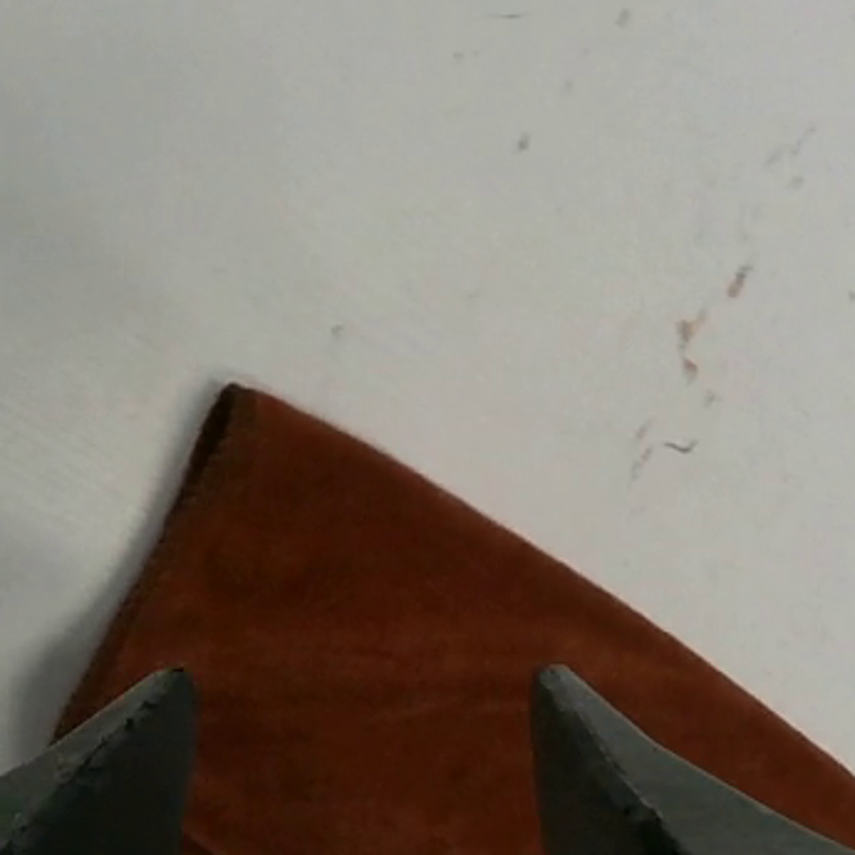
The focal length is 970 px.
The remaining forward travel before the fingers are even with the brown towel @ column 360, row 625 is 0.08 meters.
